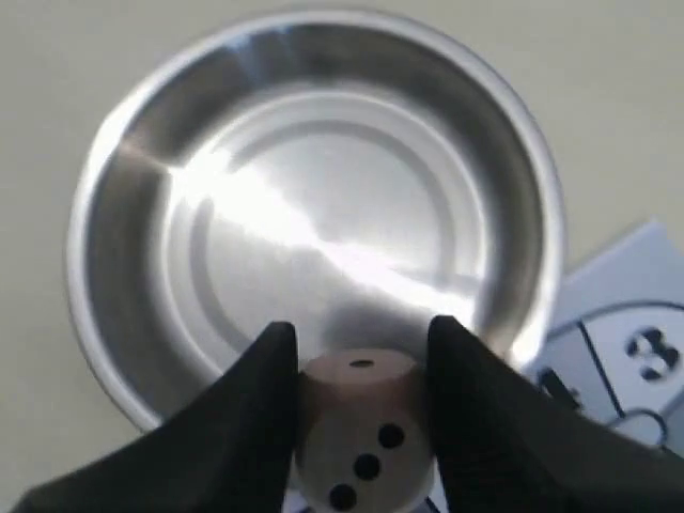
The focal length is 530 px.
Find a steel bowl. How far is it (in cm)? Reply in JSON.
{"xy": [328, 171], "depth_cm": 23.1}
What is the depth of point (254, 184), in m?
0.232
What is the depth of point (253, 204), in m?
0.232
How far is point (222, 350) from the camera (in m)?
0.229
